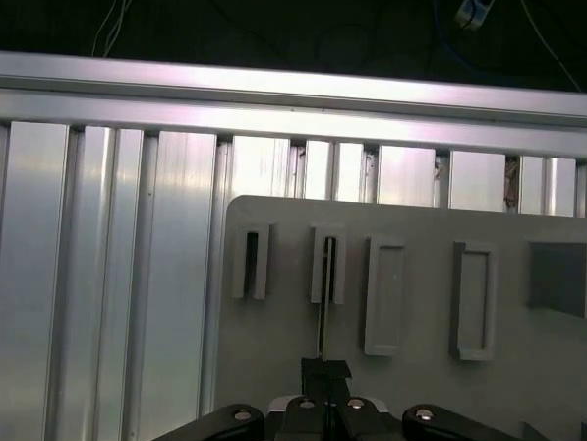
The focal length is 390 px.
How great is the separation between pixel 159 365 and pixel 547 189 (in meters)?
0.232

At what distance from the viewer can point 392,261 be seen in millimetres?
193

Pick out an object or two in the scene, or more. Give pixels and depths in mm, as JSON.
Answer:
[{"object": "grey holder plate", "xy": [269, 375], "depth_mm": 199}, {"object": "ribbed aluminium table", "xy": [102, 278], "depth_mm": 207}]

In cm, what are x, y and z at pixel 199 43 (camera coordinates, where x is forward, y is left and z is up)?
(105.7, 25.6, 48.0)

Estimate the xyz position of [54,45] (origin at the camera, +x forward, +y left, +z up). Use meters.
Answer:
(1.063, 0.655, 0.479)

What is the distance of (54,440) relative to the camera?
0.663ft

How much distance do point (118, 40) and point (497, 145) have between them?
112.7 cm

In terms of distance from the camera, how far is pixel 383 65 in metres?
1.055

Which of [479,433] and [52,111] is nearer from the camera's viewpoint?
[479,433]

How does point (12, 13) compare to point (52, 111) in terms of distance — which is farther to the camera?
point (12, 13)

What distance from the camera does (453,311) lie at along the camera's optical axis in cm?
19.8

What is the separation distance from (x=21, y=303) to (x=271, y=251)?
0.136 metres

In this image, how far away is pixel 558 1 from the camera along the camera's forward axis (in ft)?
3.529

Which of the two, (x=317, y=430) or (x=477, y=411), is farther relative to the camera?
(x=477, y=411)

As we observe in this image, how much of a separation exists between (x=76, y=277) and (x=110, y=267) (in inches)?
0.74

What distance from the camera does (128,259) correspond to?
0.680ft

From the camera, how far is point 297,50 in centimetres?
105.5

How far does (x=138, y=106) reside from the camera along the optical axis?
21.1 centimetres
